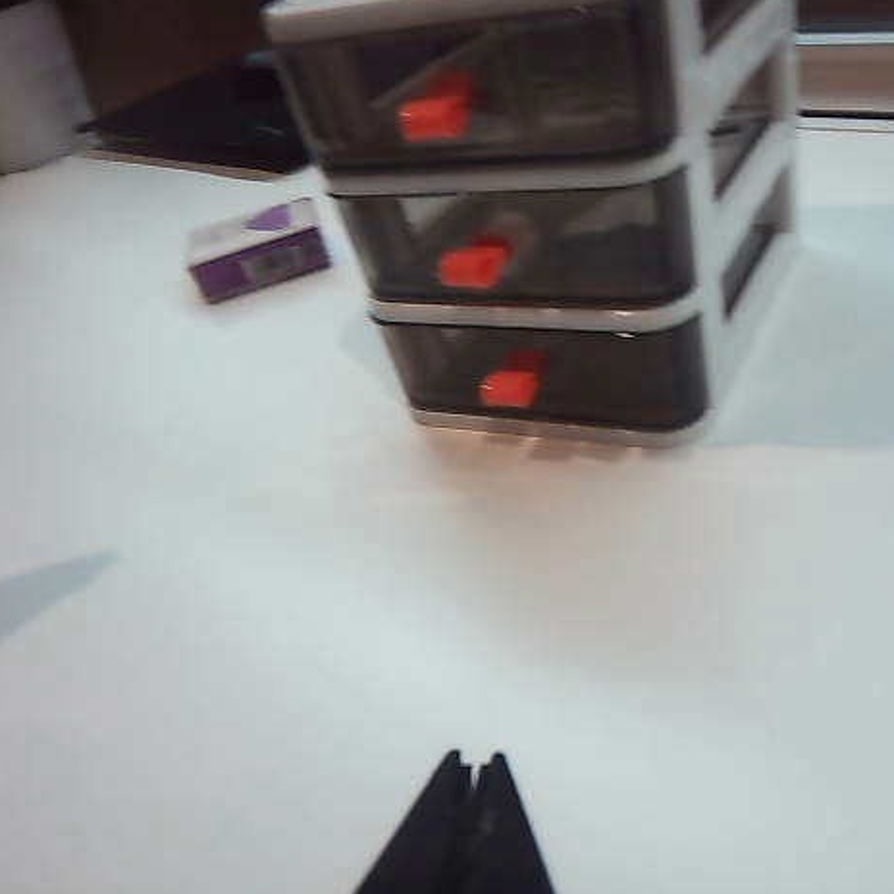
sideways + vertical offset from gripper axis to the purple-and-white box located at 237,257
17.8 cm to the left / 8.2 cm down

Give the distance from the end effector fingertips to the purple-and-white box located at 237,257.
Approximately 44.9 cm

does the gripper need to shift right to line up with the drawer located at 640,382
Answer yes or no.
Yes

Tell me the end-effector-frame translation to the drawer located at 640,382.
3.2 cm to the right / 5.6 cm down / 20.7 cm forward

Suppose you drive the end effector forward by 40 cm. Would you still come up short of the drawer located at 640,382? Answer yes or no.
No

